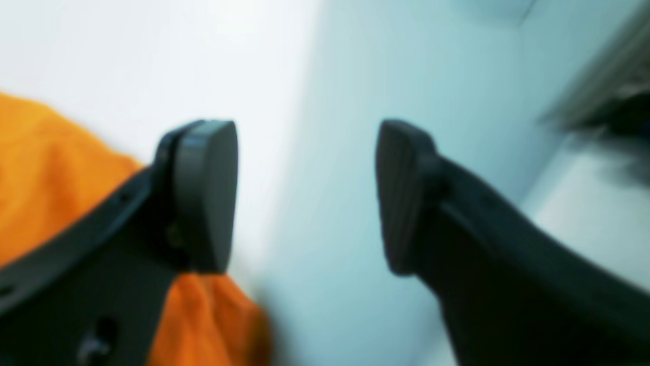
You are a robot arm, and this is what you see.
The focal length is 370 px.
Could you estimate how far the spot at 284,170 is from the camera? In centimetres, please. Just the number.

24.8

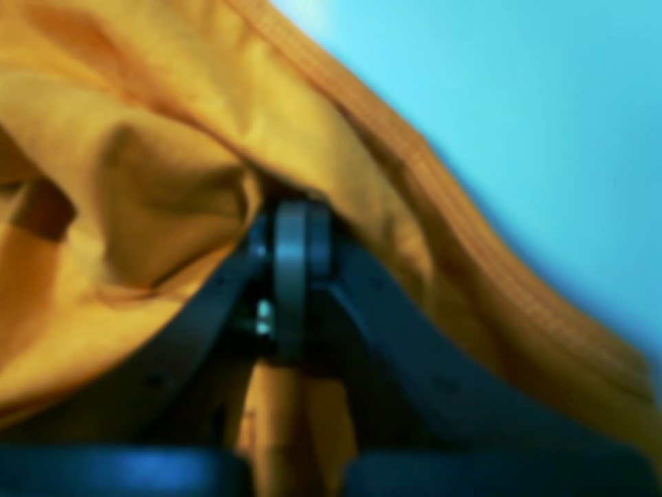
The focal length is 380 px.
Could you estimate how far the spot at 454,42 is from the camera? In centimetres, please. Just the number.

11.7

